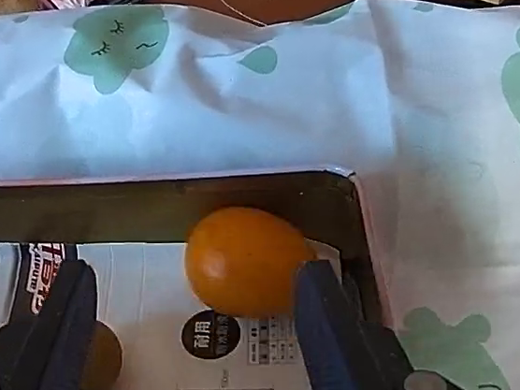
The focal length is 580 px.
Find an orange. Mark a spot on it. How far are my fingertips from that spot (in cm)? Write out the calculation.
Where the fingertips would meet: at (196, 284), depth ≈ 12.9 cm
Orange: at (243, 257), depth ≈ 16.0 cm
Forward = object depth - fingertip depth = 16.0 - 12.9 = 3.1 cm
Right of the fingertips ≈ 1.4 cm
Down from the fingertips ≈ 0.1 cm
Total distance = √(forward² + right² + down²) = √(3.1² + 1.4² + 0.1²) = 3.4 cm
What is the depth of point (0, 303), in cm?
19.7
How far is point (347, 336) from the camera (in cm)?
8.5
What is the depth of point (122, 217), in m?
0.194
